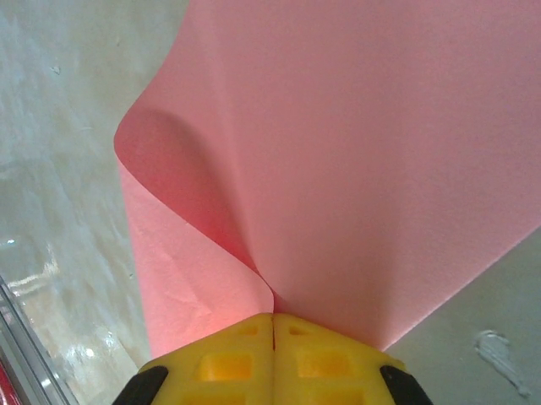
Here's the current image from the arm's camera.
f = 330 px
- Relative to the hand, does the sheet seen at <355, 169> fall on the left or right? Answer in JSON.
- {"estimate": "right"}
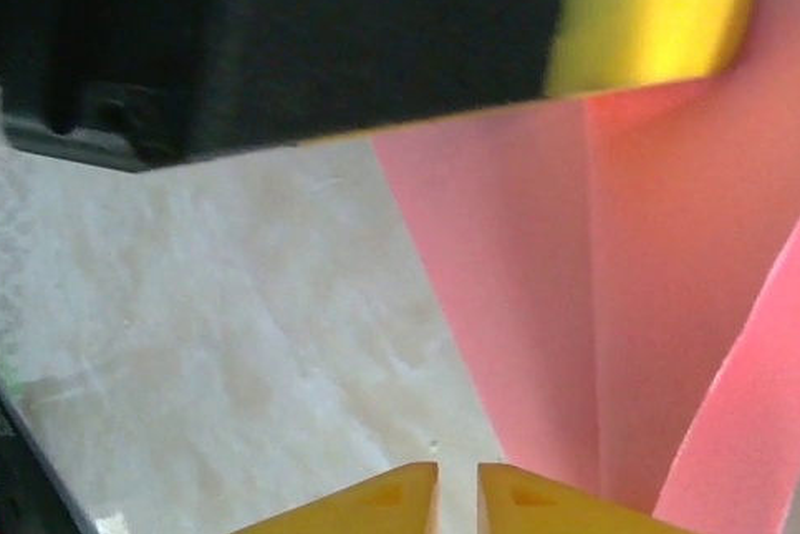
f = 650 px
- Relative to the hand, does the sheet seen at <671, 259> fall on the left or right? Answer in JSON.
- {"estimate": "right"}
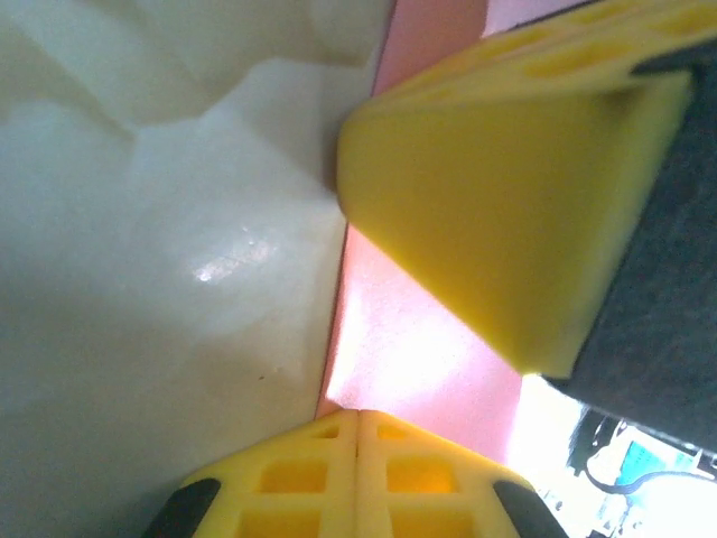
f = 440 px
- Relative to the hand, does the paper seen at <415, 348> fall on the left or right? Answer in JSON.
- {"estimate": "right"}
